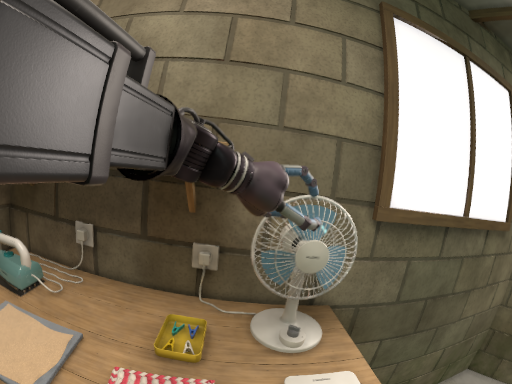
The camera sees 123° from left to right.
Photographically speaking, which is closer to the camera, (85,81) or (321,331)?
(85,81)

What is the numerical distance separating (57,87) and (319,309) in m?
0.863

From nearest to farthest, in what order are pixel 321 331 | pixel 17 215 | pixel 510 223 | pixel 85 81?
1. pixel 85 81
2. pixel 321 331
3. pixel 17 215
4. pixel 510 223

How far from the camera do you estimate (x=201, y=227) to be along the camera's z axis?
0.728 m

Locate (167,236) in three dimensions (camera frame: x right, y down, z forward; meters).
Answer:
(-0.285, 0.143, 0.723)

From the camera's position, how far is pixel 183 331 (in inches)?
21.09

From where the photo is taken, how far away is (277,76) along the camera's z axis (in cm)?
70.3

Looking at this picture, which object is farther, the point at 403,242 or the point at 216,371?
the point at 403,242

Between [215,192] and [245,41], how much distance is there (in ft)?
1.674

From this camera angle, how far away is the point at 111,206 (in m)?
0.701

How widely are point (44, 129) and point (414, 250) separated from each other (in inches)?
41.63

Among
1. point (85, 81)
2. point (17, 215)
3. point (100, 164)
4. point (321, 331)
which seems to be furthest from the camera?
point (17, 215)

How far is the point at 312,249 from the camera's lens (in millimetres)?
503

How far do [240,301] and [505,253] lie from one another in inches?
64.26

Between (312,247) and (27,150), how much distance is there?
1.670 ft

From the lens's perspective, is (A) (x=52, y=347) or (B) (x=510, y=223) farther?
(B) (x=510, y=223)

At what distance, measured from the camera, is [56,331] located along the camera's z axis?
35.6 centimetres

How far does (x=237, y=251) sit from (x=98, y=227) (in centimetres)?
50.1

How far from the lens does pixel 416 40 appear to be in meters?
0.712

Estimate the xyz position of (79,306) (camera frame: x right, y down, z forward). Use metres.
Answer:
(-0.511, 0.332, 0.502)

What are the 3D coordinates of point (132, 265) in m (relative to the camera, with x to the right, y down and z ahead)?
(-0.427, 0.254, 0.723)

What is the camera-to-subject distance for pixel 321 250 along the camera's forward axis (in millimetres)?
505

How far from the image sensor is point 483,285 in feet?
2.840
